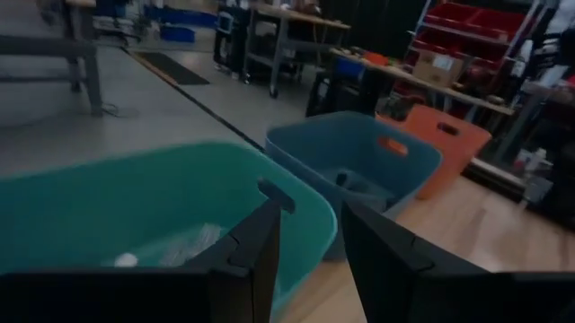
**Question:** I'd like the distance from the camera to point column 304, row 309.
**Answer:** 30.5 centimeters.

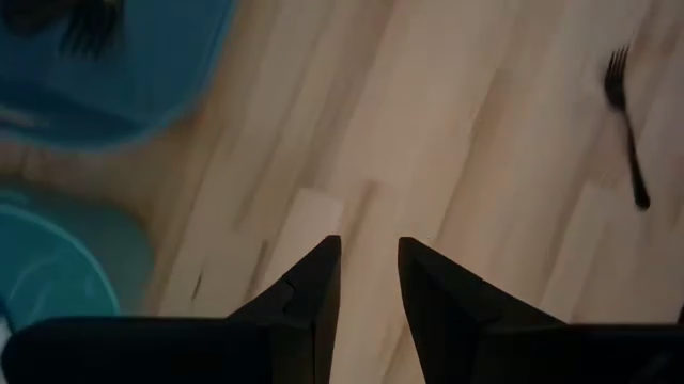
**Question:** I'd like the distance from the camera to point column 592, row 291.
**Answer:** 36.7 centimeters.

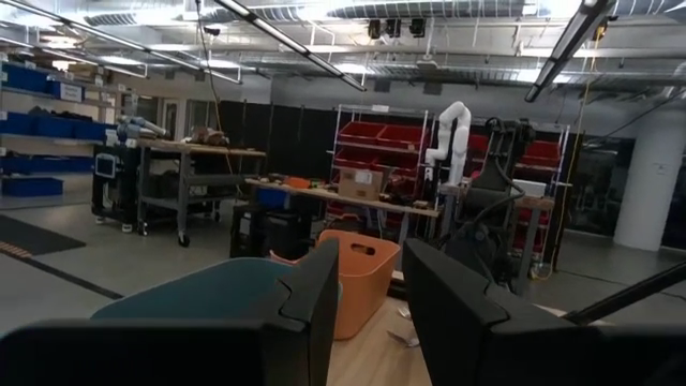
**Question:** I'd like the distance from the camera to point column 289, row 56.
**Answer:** 458.2 centimeters.

